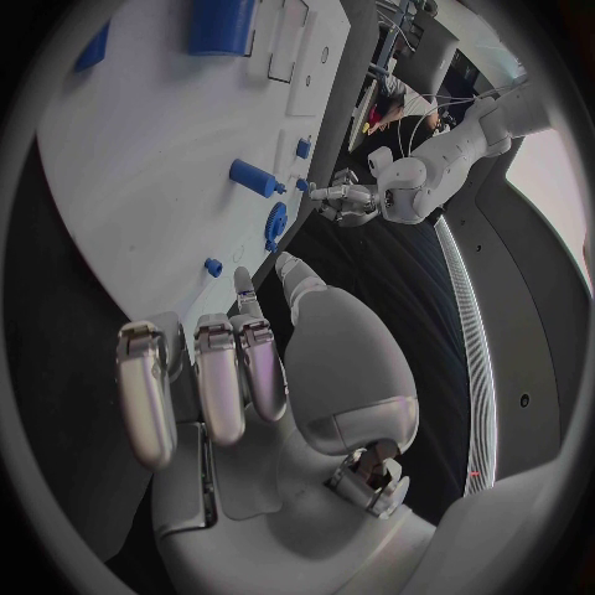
(1) the depth at point <185, 187>? Tell me briefly.
Solution: Roughly 3.5 in.
(2) How far from point <222, 285> is point <296, 181>? Tell me briefly.
Solution: Just about 8.7 in.
(3) Can you tell me which is farther away, point <296, 181> or point <222, 285>? Tell me briefly.
Solution: Probably point <296, 181>.
(4) Please tell me the depth of point <280, 222> as seen from the camera. Answer in a sentence.
Solution: Point <280, 222> sits about 11.6 in away.
(5) If you stretched a string from point <185, 187> straight to point <280, 222>, how long would it be? Tell me briefly.
Solution: Approximately 8.6 in.
(6) Tell me if point <172, 293> is farther away than point <427, 277>. (Y/N)
Solution: N
(7) What is the depth value of point <301, 164>? Tell me briefly.
Solution: Close to 11.2 in.
